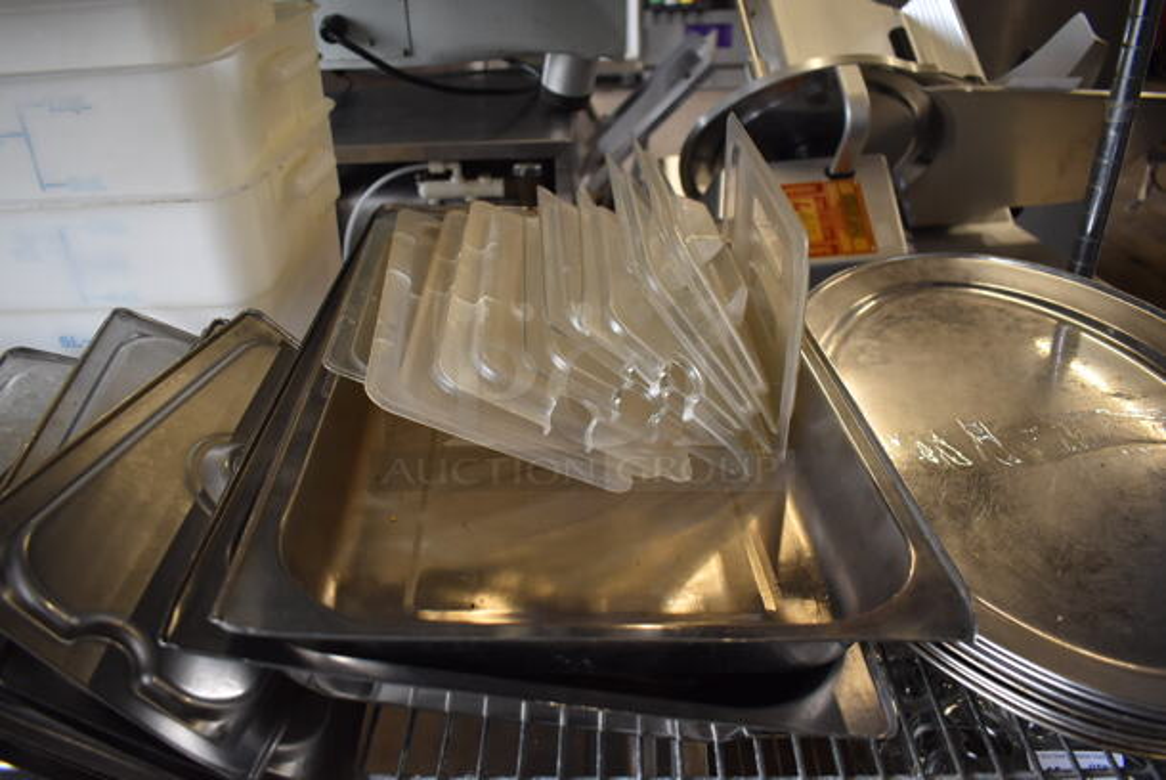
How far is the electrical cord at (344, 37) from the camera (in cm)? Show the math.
Edges: (322, 19), (537, 90)
Real span ≈ 29.9 cm
Span in pixels = √((537 − 322)² + (90 − 19)²) = 226 px
Focal length ≈ 880 px
Distance from the camera = focal length × real span / span in pixels = 880 × 29.9 / 226 = 116.4 cm
